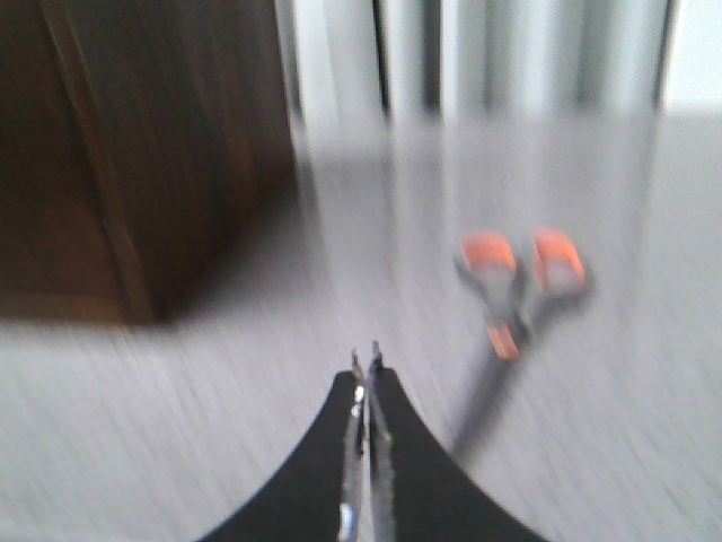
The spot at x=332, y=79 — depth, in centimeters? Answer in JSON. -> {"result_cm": 74}
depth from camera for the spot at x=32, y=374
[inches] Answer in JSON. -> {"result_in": 12}
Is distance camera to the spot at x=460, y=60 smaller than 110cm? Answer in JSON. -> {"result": true}
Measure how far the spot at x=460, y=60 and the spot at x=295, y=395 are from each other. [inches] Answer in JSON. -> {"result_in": 22}
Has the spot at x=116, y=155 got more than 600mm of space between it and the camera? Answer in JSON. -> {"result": false}
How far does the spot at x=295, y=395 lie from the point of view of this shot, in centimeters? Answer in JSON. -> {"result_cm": 26}
